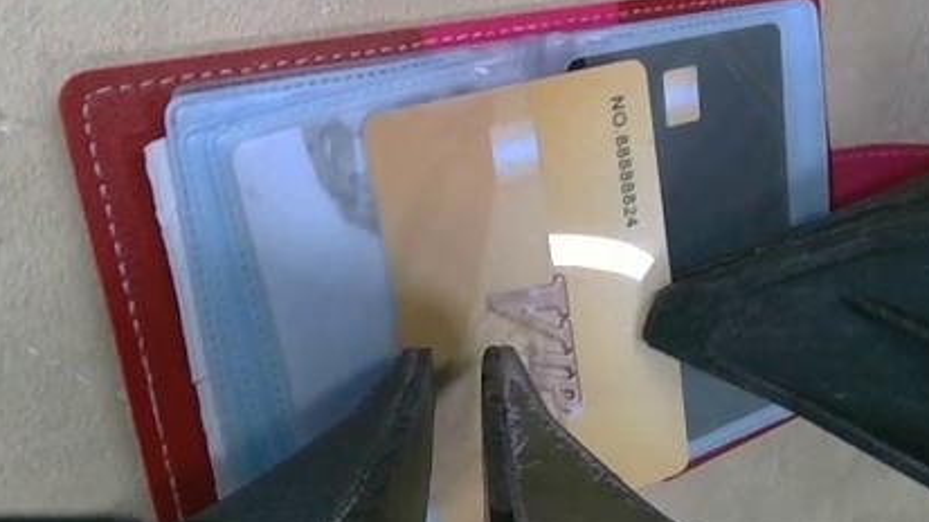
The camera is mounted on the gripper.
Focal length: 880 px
<question>Numbering the items starting from the image's right edge, which gets number 1, the gold card at pixel (x=525, y=235) or the black card at pixel (x=729, y=154)?</question>
<answer>the black card</answer>
<question>If a tool sweeps the black card at pixel (x=729, y=154) rightward in the camera image, does the black card at pixel (x=729, y=154) get closer to the gold card at pixel (x=525, y=235)?</question>
<answer>no</answer>
<question>Reading the image from its top edge downward, does the black card at pixel (x=729, y=154) come after the gold card at pixel (x=525, y=235)?</question>
<answer>no</answer>
<question>After rotating the image 180 degrees, would the gold card at pixel (x=525, y=235) be shown lower than the black card at pixel (x=729, y=154)?</question>
<answer>no</answer>
